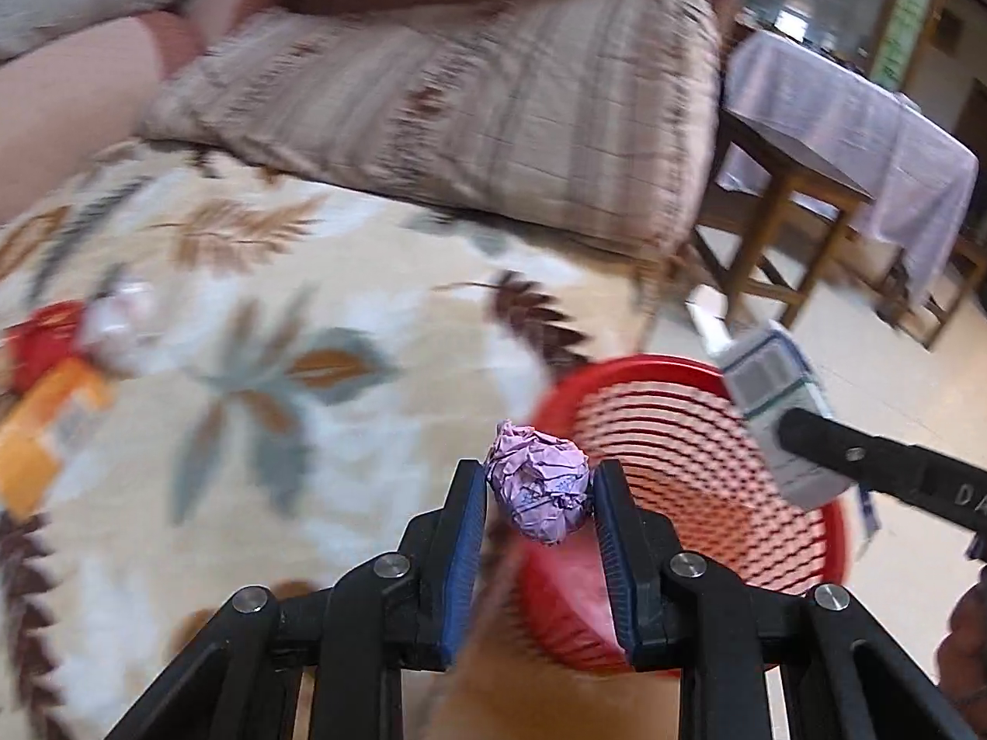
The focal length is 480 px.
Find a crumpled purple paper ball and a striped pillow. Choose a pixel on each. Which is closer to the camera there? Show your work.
Crumpled purple paper ball: pixel (540, 491), depth ≈ 11.0 cm
Striped pillow: pixel (467, 106), depth ≈ 41.9 cm
Compare the depths: 11.0 < 41.9
Closer: crumpled purple paper ball
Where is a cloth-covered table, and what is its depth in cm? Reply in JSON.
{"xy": [847, 137], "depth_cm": 125.7}
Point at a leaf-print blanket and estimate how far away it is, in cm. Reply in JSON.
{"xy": [272, 331], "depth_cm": 27.6}
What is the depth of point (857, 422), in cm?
102.4
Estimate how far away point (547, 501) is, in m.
0.109
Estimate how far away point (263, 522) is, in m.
0.189
